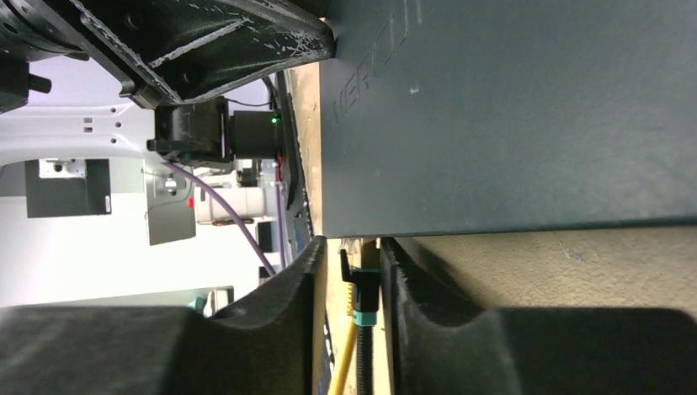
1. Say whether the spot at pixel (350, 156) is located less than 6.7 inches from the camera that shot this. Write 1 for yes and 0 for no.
1
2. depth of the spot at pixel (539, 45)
approximately 1.7 inches
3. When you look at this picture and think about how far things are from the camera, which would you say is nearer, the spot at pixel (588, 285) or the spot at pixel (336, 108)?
the spot at pixel (588, 285)
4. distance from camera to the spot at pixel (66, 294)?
approximately 94.7 inches
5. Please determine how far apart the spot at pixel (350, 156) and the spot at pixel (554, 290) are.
approximately 2.9 inches
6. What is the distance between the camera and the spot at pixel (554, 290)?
approximately 3.1 inches
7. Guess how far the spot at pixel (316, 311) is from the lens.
approximately 3.9 inches
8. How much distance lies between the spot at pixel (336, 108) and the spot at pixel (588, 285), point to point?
approximately 4.2 inches
